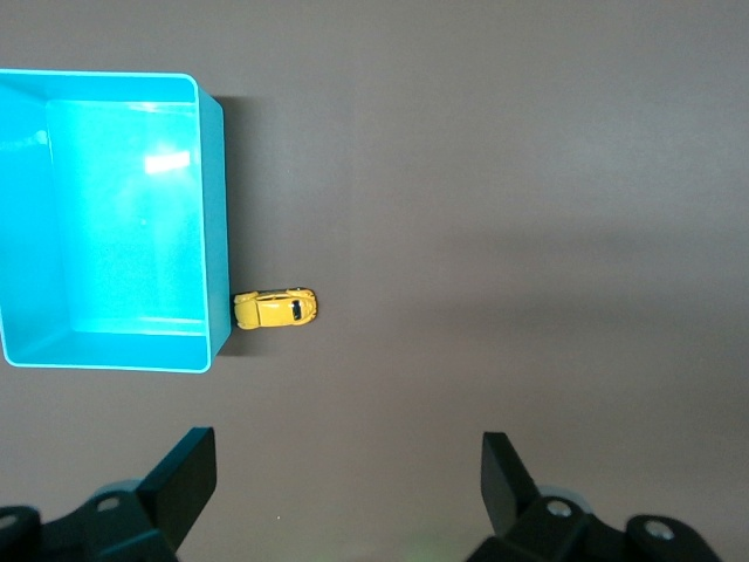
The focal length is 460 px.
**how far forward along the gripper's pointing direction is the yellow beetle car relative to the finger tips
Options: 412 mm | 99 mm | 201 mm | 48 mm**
412 mm

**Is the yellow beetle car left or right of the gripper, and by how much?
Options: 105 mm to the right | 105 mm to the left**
105 mm to the left

